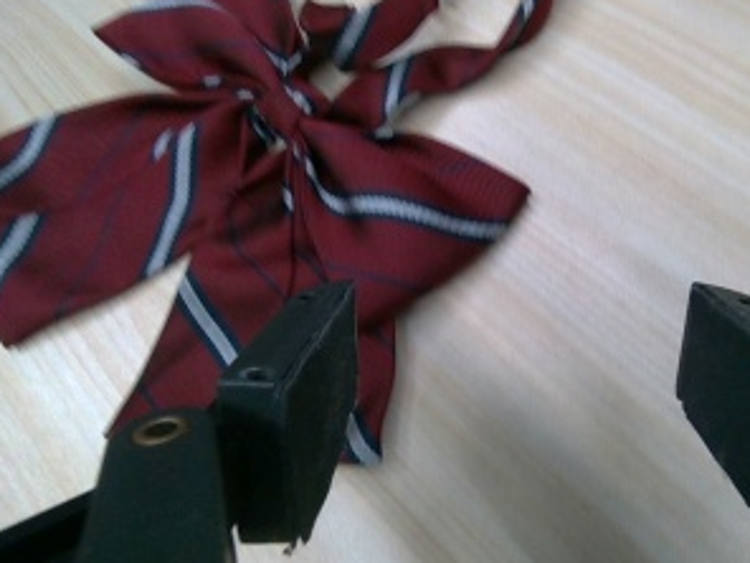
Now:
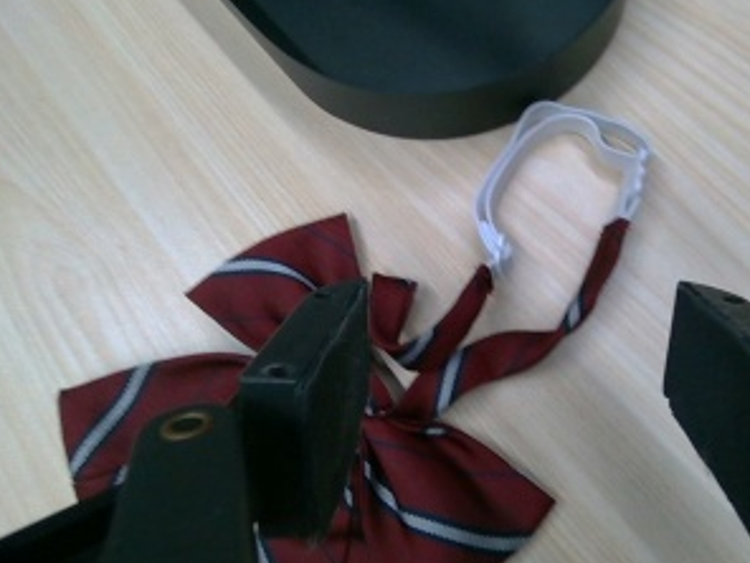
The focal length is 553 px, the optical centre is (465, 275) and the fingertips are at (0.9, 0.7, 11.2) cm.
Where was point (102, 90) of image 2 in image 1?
out of view
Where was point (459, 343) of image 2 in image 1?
[402, 47]
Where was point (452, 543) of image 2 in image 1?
[417, 224]
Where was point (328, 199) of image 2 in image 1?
out of view
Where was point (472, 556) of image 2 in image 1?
[442, 240]
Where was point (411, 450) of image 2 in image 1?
[357, 144]
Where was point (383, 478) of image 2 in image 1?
[324, 171]
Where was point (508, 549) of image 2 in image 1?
[484, 237]
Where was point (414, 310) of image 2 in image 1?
[352, 22]
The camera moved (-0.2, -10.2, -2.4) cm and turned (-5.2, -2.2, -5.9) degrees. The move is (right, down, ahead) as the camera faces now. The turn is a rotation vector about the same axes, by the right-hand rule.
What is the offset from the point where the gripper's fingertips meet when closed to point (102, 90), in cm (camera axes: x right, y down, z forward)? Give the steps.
Same point in image 1: out of view, so can't triangulate
Estimated depth: about 22.7 cm
Right of the camera: about -15.1 cm
Down from the camera: about -7.7 cm
Offset = (right, down, depth) - fingertips = (-15.1, -7.7, 22.7) - (0.9, 0.7, 11.2) = (-16.0, -8.4, 11.5) cm
Would the fingertips close on that exact spot? no
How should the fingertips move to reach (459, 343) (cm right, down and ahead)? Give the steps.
Same point in image 1: (402, 47)
Lens distortion: small
Corrected for the turn = (402, 47) rotated by (5.2, 2.2, 5.9) degrees = (448, -18)
Disparity in y = -18 - 343 = -361 px
Pixels from centre = -18 - 275 = -293 px
Depth = (focal length * move down - pixels from centre * move ahead) / disparity = (553 * (-10.2) - (-293) * (-2.4)) / (-361) = (-5640.6 - 703.2) / (-361) = -6343.8 / (-361) = 17.6 cm
Right of the camera = (x - centre x) * depth / focal length = (459 - 465) * 17.6 / 553 = -0.2 cm
Down from the camera = (y - centre y) * depth / focal length = (343 - 275) * 17.6 / 553 = 2.2 cm
Offset = (right, down, depth) - fingertips = (-0.2, 2.2, 17.6) - (0.9, 0.7, 11.2) = (-1.1, 1.5, 6.4) cm
Would the fingertips close on that exact spot? no
